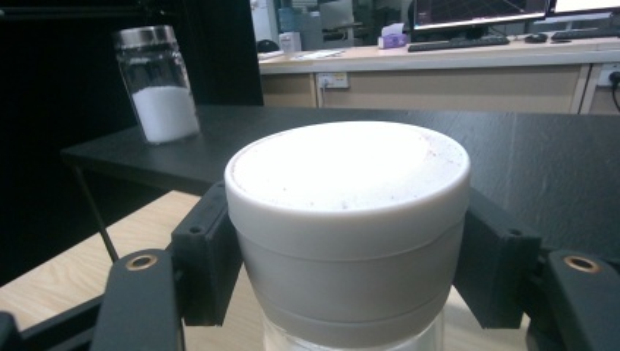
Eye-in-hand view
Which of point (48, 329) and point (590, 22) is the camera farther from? Point (590, 22).
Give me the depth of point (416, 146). Around 3.2 inches.
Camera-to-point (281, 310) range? Around 2.9 inches.
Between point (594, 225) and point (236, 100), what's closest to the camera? Point (594, 225).
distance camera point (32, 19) Around 36.8 inches.
